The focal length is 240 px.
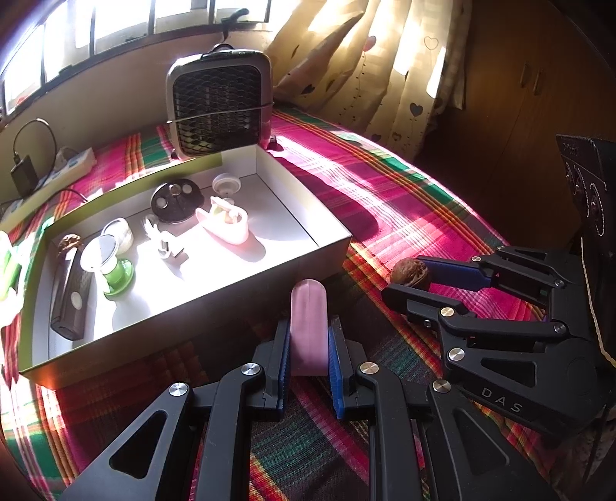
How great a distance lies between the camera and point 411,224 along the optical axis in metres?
0.210

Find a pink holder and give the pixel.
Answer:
(227, 226)

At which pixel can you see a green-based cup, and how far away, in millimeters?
(112,265), 121 millimeters

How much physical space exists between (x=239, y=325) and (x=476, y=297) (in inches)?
7.25

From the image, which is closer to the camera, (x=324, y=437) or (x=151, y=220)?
(x=324, y=437)

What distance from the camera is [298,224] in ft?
0.618

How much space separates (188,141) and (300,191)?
0.498ft

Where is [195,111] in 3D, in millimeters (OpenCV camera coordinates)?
(-115, -155, 188)

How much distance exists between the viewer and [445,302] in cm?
10.7

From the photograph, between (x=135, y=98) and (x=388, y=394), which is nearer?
(x=388, y=394)

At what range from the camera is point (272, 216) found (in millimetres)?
191

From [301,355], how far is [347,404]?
1.53 inches

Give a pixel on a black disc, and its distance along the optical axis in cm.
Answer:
(177, 200), 17.2 cm

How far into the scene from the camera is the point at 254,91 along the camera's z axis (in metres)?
0.191

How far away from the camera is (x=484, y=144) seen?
0.591m

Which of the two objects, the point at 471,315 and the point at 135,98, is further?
the point at 135,98

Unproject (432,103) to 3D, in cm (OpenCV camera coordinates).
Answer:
(41.4, -52.6, 57.8)

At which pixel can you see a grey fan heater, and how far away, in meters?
[219, 103], 0.189 meters

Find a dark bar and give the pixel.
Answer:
[71,296]

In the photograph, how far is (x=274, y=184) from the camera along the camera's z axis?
204mm

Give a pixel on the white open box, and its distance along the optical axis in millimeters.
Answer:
(269, 269), 116 millimeters

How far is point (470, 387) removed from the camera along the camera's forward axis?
2.58 inches

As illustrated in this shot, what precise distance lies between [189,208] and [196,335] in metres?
0.108
